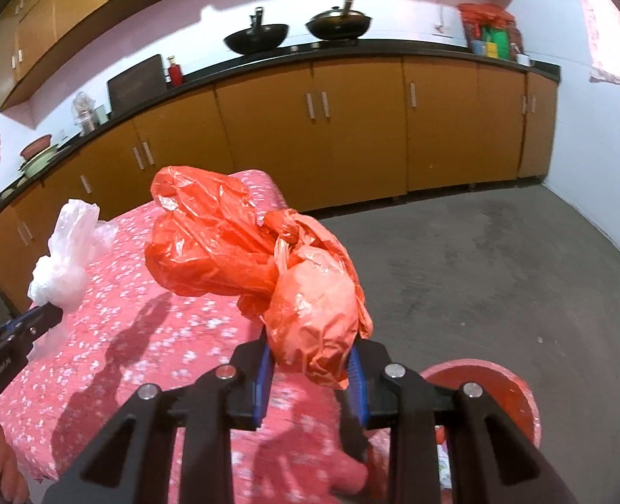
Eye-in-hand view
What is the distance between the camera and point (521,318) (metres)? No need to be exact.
0.63
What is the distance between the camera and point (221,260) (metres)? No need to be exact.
0.09
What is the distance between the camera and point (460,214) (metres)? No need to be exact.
1.11
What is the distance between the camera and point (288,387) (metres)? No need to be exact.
0.17
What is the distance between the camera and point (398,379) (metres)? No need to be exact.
0.07
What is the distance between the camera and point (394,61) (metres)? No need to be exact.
0.81
